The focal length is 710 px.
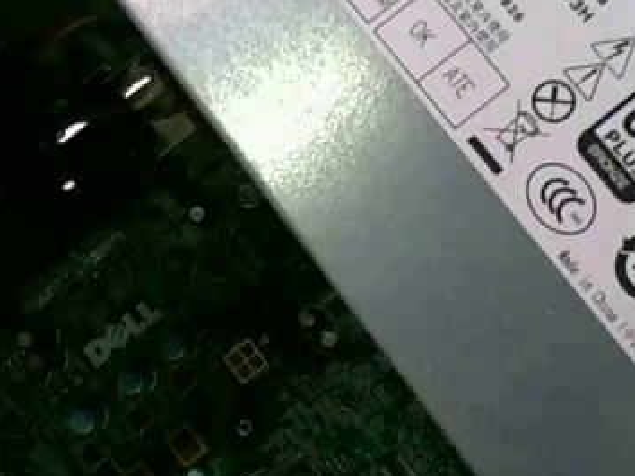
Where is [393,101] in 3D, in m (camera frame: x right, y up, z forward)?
(0.008, 0.014, 0.075)

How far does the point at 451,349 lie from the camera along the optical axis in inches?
2.77

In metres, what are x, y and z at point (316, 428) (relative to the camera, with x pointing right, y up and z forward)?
(0.000, -0.057, 0.211)

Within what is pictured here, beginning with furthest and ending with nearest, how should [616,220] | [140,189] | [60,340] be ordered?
[60,340], [140,189], [616,220]

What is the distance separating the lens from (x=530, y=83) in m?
0.073

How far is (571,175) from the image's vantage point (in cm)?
7.1

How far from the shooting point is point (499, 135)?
0.238 ft

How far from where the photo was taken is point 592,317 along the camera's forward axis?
6.8 centimetres

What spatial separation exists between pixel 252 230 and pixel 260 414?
0.184 ft

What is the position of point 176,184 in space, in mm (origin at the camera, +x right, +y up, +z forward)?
(-42, 16, 225)

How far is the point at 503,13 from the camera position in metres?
0.074

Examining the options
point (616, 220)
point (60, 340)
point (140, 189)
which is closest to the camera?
point (616, 220)

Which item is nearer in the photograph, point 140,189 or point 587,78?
point 587,78

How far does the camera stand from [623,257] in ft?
0.225

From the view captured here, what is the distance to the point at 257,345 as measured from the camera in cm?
21.5

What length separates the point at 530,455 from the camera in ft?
0.222

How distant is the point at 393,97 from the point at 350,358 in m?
0.147

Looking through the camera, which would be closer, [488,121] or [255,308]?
[488,121]

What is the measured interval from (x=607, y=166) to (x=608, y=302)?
14 millimetres

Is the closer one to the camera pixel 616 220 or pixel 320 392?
pixel 616 220

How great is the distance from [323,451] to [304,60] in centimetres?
15.7

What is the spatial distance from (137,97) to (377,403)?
10.9 centimetres
